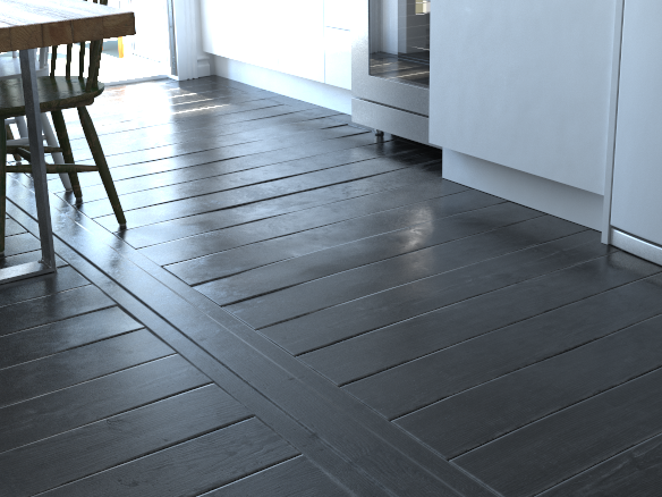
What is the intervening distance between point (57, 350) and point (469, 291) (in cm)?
106

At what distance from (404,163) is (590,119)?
1.01m

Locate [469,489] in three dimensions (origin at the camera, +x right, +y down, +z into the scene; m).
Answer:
(0.25, 0.42, 1.82)

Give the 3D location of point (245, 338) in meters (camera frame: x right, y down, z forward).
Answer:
(-0.20, 0.21, 2.40)

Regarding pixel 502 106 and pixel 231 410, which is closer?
pixel 231 410

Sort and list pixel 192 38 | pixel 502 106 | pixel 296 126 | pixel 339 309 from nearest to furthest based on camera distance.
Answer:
1. pixel 339 309
2. pixel 502 106
3. pixel 296 126
4. pixel 192 38

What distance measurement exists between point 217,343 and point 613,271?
1119mm

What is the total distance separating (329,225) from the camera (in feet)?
10.3

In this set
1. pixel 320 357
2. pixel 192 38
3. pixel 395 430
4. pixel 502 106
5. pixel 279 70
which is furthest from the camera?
pixel 192 38

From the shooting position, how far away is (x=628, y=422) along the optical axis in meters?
2.03

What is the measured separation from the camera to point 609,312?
2508mm

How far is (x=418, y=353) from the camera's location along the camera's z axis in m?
2.32

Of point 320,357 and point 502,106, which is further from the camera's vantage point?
point 502,106

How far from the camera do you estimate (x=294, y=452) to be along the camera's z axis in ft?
6.37

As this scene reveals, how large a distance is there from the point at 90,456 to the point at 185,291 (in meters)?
0.79

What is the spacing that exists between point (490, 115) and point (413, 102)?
64 cm

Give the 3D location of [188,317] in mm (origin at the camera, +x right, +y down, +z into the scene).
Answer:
(-357, 170, 2508)

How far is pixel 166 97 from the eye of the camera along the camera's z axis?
5020mm

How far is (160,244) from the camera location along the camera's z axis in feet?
9.89

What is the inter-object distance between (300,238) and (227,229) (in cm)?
25

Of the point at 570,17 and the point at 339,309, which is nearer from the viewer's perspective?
the point at 339,309

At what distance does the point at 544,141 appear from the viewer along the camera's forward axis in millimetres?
3064

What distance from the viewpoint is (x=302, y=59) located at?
4.67 m
